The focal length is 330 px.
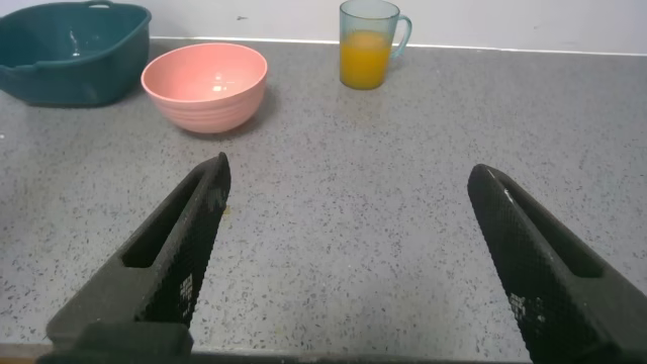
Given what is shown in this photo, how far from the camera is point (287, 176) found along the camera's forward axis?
374mm

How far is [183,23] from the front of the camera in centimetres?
61.7

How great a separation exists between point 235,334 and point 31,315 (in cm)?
16.4

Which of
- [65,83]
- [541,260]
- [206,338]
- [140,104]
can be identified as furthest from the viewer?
[140,104]

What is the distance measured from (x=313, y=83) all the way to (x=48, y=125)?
37.4cm

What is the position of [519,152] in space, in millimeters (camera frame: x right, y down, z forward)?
(250, -42, 412)

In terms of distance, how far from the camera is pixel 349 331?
255 millimetres

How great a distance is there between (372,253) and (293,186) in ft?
0.378

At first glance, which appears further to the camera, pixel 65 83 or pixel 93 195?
pixel 65 83

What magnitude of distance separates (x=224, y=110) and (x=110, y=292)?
1.080 feet

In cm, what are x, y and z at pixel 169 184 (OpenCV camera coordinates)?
(-16.8, -0.1, 36.2)

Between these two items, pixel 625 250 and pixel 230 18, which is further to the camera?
pixel 230 18

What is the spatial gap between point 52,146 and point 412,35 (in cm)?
60.2

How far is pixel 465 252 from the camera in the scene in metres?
0.308

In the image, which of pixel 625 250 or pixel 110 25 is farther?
pixel 110 25

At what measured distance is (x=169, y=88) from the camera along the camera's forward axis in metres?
0.423

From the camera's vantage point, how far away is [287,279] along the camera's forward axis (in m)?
0.285

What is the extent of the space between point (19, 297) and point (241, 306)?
0.184 m

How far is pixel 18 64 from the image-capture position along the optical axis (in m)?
0.482

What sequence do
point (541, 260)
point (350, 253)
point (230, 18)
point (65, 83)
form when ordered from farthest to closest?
1. point (230, 18)
2. point (65, 83)
3. point (350, 253)
4. point (541, 260)

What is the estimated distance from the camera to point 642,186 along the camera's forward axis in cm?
37.3

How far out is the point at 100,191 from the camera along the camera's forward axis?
353mm

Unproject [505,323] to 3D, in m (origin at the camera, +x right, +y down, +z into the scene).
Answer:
(0.148, 0.110, 0.261)
